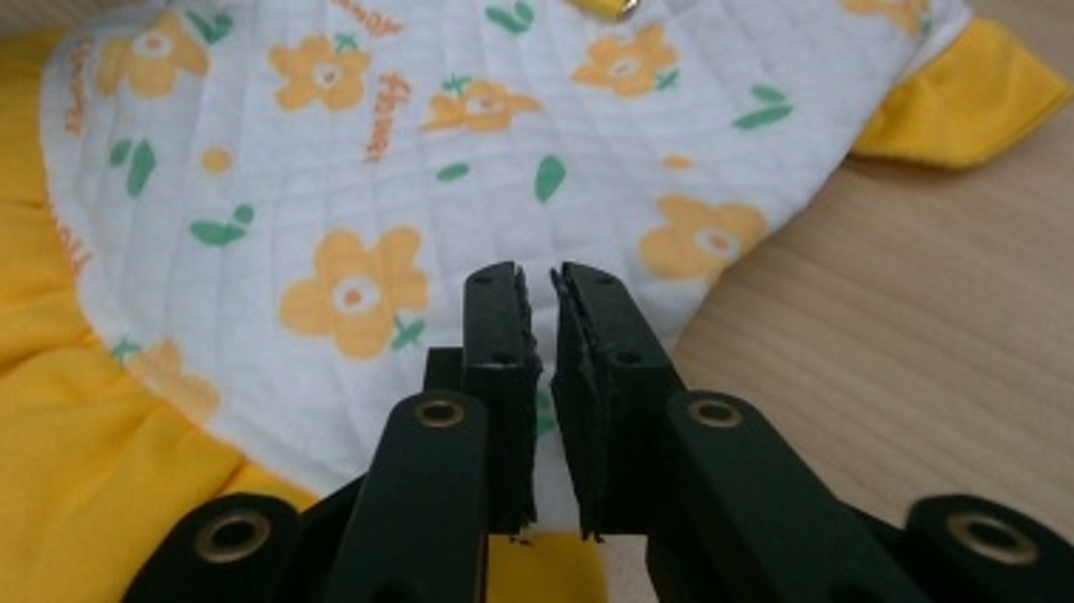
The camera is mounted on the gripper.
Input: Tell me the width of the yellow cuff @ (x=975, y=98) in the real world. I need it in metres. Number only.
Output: 0.028
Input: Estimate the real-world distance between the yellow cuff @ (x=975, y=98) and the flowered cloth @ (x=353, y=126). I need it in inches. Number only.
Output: 6.3
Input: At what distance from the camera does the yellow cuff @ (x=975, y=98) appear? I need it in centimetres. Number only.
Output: 15.7
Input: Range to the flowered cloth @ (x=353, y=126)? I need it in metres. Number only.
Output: 0.158
